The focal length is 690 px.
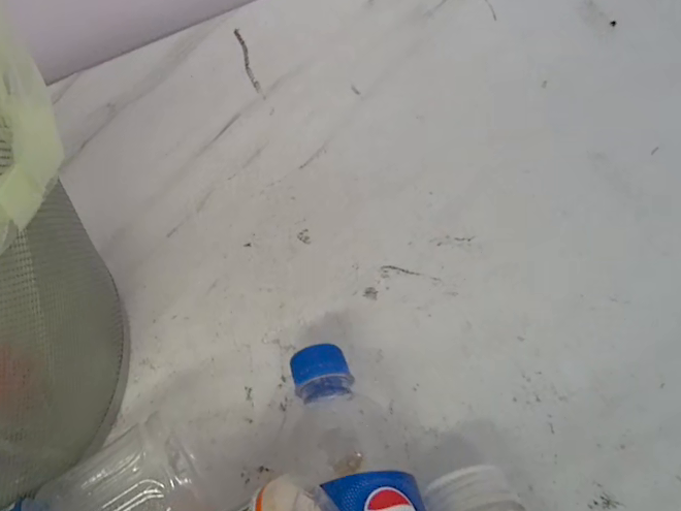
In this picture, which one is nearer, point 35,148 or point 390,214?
point 35,148

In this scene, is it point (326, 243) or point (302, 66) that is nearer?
point (326, 243)

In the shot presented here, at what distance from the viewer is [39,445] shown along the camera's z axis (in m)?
0.367

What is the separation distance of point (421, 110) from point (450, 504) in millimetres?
256

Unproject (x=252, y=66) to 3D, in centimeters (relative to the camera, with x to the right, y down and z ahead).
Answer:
(-6.9, -14.1, 56.2)

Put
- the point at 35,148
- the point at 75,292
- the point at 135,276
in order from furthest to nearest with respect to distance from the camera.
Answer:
the point at 135,276, the point at 75,292, the point at 35,148

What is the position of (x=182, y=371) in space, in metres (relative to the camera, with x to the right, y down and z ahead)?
(-0.101, 0.071, 0.450)

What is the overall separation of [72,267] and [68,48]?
0.947 feet

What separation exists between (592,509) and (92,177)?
0.365 m

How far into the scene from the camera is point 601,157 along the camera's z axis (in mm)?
499

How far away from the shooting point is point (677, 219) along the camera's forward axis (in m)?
0.477

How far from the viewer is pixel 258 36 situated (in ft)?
1.887

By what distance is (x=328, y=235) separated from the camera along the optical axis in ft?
1.596

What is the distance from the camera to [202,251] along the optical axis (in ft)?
1.599

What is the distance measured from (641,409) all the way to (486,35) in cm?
25.3

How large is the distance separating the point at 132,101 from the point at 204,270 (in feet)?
0.555

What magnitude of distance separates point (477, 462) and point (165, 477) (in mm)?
165

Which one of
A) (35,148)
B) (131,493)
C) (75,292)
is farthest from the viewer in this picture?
(131,493)

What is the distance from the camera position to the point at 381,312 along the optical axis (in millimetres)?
460

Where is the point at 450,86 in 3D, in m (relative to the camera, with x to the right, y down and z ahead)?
(0.069, -0.111, 0.534)

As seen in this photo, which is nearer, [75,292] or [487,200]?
[75,292]

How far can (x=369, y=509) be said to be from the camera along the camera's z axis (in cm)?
35.1

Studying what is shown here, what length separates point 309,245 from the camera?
484 millimetres
